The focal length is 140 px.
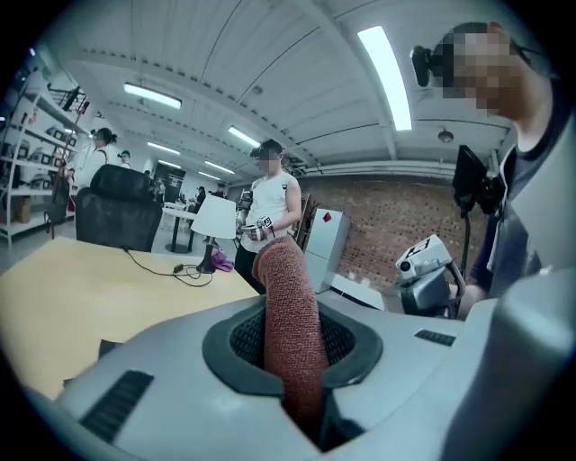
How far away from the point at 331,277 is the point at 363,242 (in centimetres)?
91.3

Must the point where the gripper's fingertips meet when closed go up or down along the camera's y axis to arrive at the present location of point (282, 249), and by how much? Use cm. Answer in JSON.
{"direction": "up", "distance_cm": 3.6}

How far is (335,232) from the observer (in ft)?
7.345

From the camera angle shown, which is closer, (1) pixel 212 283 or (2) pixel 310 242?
(1) pixel 212 283

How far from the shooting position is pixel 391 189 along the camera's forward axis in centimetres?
215.7

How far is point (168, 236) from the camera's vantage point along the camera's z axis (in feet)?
9.526

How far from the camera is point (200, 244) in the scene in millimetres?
3064

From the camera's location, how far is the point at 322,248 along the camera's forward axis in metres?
2.340

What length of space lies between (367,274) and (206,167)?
20.739ft

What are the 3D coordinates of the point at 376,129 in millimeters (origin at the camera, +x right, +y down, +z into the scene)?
(1422, -1596, 1669)

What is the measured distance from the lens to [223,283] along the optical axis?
561mm

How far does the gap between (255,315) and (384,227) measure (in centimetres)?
274.2

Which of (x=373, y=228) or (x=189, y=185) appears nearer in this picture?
(x=373, y=228)

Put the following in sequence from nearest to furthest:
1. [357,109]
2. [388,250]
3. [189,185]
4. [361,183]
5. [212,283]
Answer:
[212,283] < [357,109] < [388,250] < [361,183] < [189,185]

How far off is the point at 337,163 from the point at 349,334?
373.0 cm

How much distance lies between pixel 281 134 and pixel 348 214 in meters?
2.198

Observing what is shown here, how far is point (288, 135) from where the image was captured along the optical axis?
2589 mm

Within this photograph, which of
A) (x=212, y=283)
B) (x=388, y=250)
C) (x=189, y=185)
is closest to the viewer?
(x=212, y=283)

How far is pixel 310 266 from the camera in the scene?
2433mm

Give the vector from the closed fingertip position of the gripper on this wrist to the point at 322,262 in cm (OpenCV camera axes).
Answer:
(59.5, 54.5, 218.8)

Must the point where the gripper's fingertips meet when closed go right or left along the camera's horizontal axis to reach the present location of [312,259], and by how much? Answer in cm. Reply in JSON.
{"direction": "right", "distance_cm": 44.3}

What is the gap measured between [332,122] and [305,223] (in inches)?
87.51

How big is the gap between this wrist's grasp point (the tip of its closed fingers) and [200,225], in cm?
58.5

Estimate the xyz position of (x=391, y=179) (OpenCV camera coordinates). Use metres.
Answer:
(1.994, -0.937, 2.163)

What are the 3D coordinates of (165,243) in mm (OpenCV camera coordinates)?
(-2743, 342, 2418)

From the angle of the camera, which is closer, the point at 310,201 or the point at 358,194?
the point at 358,194

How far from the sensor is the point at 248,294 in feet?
1.740
